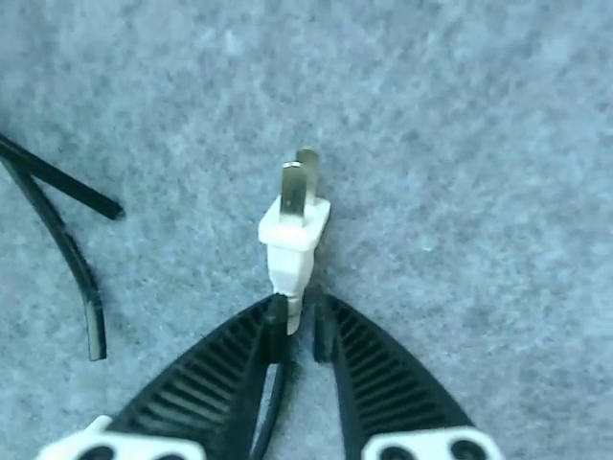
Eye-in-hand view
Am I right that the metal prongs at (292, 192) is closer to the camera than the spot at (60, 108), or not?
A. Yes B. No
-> A. Yes
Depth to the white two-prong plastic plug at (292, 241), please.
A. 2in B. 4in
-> B. 4in
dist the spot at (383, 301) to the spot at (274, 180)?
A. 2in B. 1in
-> A. 2in
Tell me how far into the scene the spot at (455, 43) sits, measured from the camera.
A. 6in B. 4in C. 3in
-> B. 4in
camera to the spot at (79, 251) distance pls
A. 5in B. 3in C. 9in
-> A. 5in
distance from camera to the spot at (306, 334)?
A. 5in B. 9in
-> A. 5in
